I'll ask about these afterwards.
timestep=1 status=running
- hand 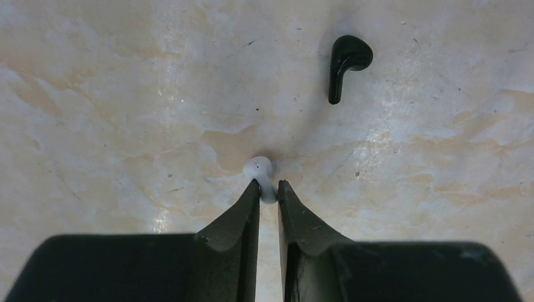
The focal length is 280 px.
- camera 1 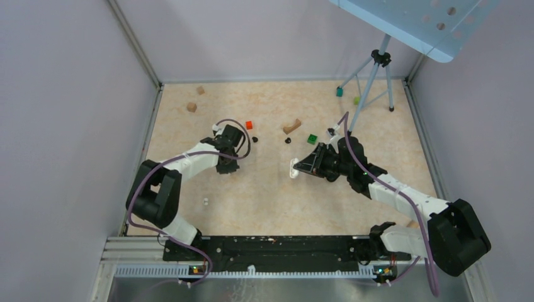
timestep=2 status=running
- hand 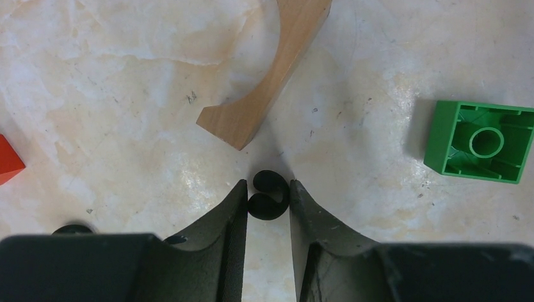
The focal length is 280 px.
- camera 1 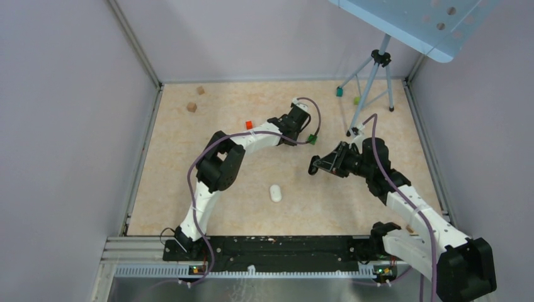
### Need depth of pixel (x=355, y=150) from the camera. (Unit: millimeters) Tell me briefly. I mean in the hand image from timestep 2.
Around 143 mm.

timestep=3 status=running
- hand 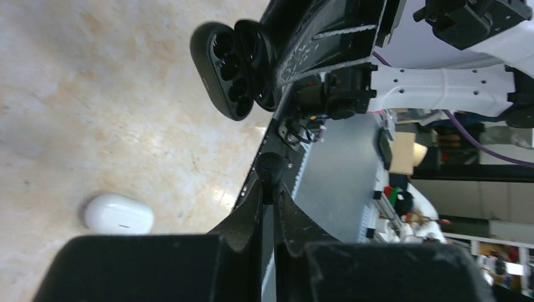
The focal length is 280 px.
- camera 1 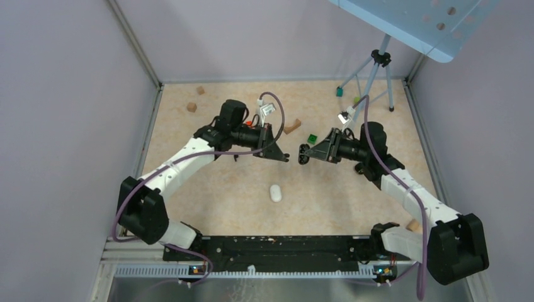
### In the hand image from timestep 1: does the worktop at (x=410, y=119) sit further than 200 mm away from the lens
no

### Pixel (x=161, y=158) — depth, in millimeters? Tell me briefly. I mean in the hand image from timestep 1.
Roughly 162 mm from the viewpoint.

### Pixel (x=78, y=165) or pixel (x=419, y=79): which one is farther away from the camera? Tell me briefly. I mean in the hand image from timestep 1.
Pixel (x=78, y=165).

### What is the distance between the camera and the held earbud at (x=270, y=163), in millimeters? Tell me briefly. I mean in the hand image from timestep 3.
149 mm, roughly.

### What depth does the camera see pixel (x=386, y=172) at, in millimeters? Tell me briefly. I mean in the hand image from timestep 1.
Roughly 156 mm from the viewpoint.

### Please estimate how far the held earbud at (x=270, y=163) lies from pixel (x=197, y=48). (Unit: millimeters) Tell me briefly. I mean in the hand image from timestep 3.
About 73 mm.

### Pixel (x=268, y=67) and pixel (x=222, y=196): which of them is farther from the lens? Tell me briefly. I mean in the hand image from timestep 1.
The more distant is pixel (x=222, y=196).

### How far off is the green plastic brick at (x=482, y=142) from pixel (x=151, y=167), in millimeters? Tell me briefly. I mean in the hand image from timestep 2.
Around 169 mm.

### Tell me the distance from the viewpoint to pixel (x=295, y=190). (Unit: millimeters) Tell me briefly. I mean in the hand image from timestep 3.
It's roughly 541 mm from the lens.

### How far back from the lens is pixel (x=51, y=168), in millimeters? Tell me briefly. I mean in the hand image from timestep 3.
That's 250 mm.

